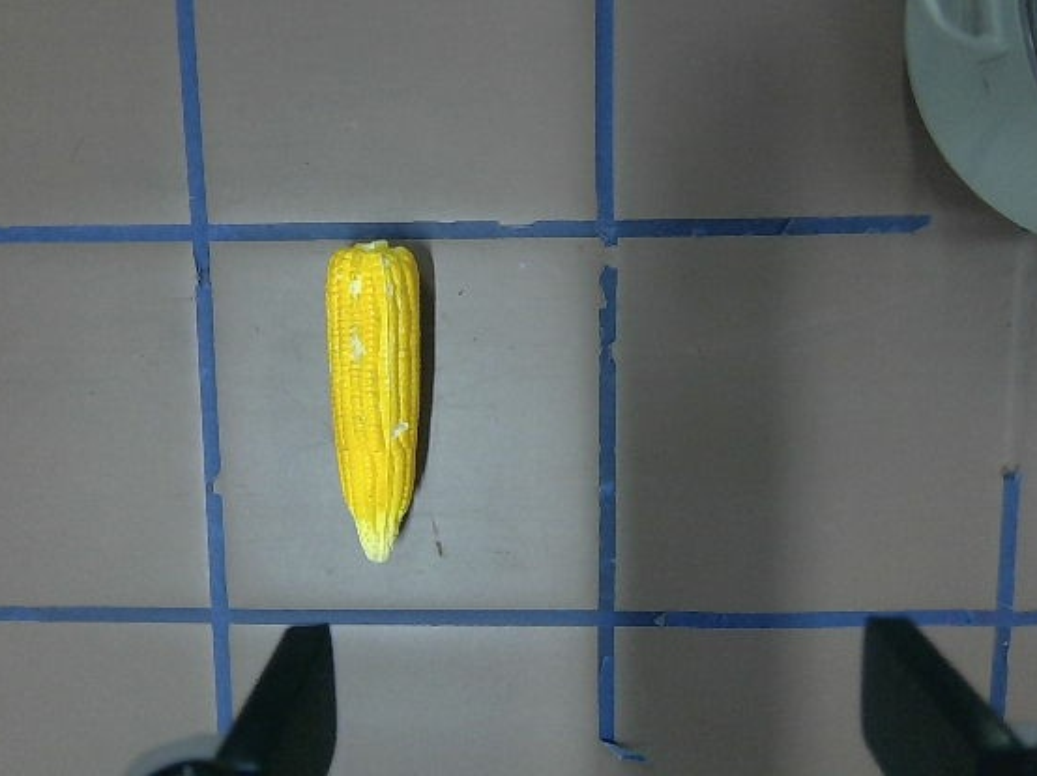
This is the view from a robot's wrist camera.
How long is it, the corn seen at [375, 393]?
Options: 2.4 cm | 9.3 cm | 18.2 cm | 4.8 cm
18.2 cm
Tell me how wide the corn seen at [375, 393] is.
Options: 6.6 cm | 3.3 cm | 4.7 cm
4.7 cm
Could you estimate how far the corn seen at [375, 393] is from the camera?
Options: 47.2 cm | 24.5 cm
47.2 cm
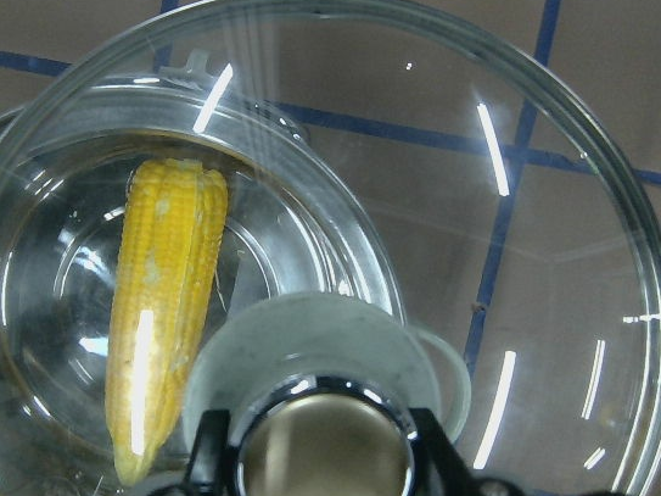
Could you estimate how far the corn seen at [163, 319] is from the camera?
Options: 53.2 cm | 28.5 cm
28.5 cm
